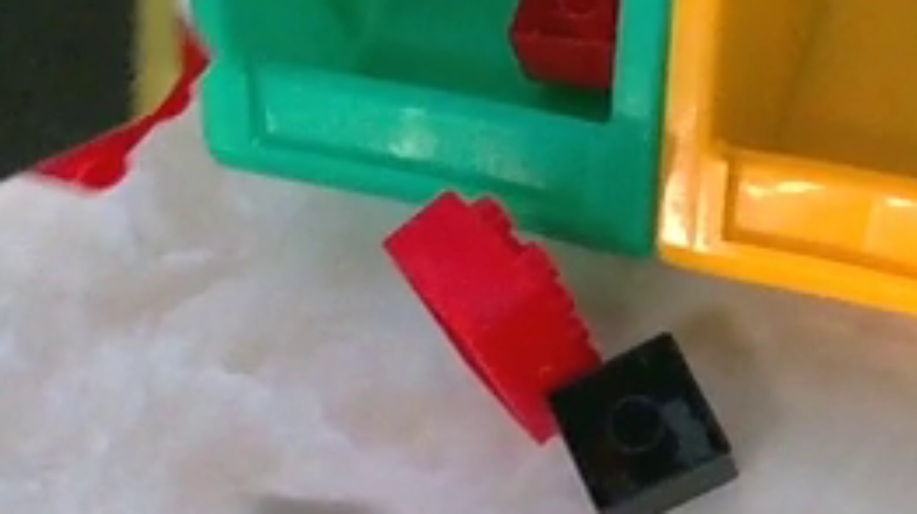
If columns are counted from the image's right edge, is the black square brick at 642,431's column number minus the tipped red brick at 491,305's positive or negative? -> negative
If this photo were rotated 180 degrees, would the black square brick at 642,431 end up right of centre? -> no
Using top-left origin pixel coordinates, which of the tipped red brick at 491,305 or the black square brick at 642,431 has the maximum vertical coordinate? -> the black square brick
When handing tools across in bottom-to-top image order, which of the tipped red brick at 491,305 or the black square brick at 642,431 passes over first? -> the black square brick
